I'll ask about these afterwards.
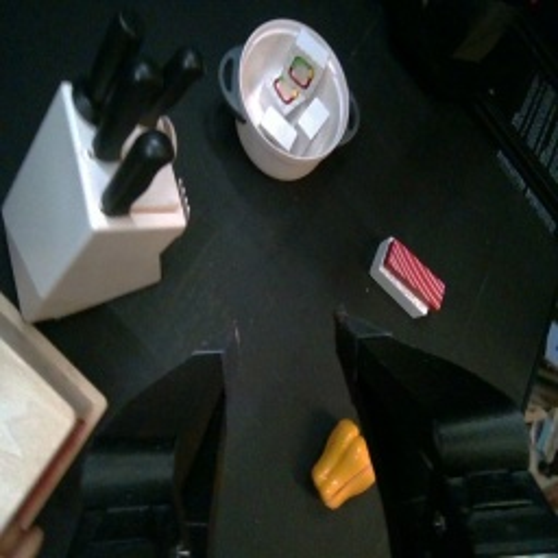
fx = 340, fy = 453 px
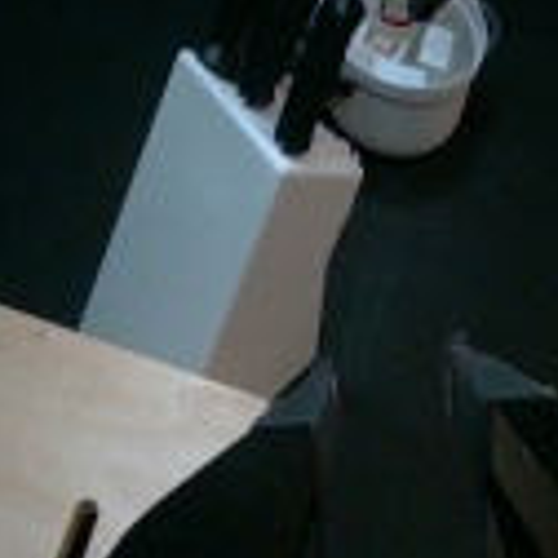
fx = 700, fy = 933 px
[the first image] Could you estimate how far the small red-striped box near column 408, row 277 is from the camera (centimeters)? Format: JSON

{"answer_cm": 36.9}

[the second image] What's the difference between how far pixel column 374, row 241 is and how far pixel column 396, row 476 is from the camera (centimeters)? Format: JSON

{"answer_cm": 7.2}

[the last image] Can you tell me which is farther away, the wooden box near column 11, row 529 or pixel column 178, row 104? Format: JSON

{"answer": "pixel column 178, row 104"}

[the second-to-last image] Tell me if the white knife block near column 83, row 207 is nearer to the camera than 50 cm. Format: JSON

{"answer": true}

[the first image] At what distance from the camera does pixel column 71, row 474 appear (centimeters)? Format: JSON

{"answer_cm": 27.5}

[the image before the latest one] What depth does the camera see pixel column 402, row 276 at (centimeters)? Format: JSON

{"answer_cm": 36.8}

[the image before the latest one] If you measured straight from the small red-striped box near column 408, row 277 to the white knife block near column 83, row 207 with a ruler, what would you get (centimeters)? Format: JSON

{"answer_cm": 30.8}

